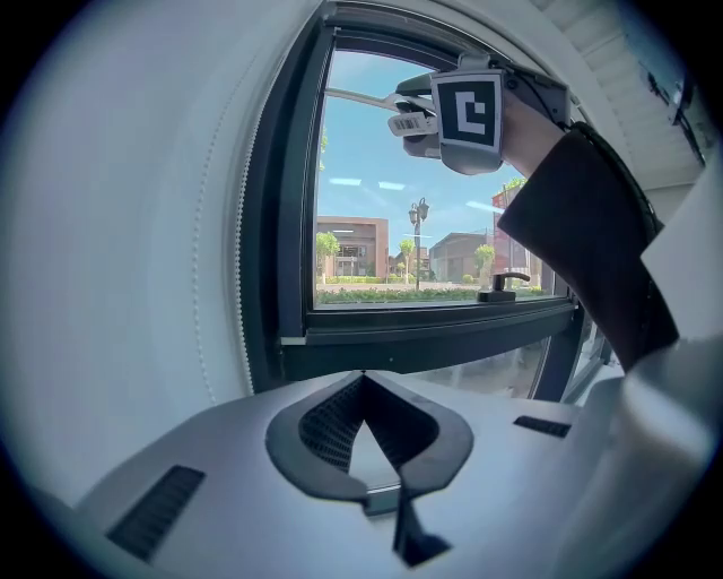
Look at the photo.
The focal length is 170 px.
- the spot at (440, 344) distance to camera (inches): 10.4
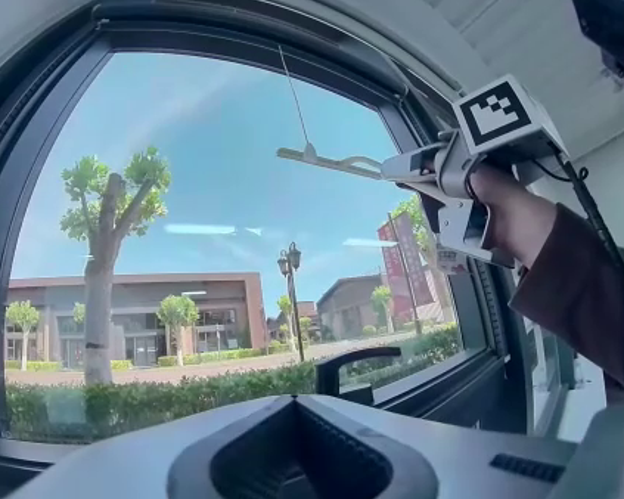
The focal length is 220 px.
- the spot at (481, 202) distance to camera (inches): 7.1
